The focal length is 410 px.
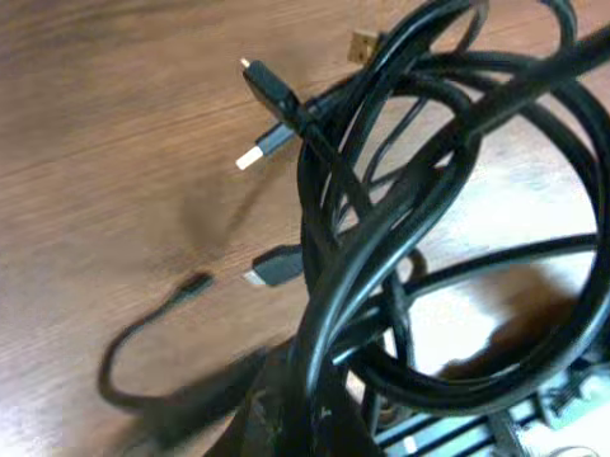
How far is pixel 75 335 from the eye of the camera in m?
0.268

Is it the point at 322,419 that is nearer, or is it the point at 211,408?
the point at 322,419

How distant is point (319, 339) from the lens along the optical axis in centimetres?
8.0

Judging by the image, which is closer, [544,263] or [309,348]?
[309,348]

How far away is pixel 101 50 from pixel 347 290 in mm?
256

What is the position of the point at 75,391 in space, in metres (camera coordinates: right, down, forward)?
(-0.151, 0.108, 0.271)

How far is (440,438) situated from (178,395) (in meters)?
0.199

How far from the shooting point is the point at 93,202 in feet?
0.869

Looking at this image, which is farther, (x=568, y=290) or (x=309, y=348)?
(x=568, y=290)

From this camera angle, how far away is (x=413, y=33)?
0.113 metres

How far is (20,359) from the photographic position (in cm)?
26.2

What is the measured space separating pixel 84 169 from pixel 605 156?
10.64 inches

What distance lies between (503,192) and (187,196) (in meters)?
0.246

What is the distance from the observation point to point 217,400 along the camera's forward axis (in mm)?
292

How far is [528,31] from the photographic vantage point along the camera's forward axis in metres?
0.326

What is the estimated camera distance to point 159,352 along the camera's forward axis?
281 mm

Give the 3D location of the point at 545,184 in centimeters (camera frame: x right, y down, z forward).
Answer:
(20.0, -3.7, 34.0)

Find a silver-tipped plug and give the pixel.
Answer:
(262, 141)
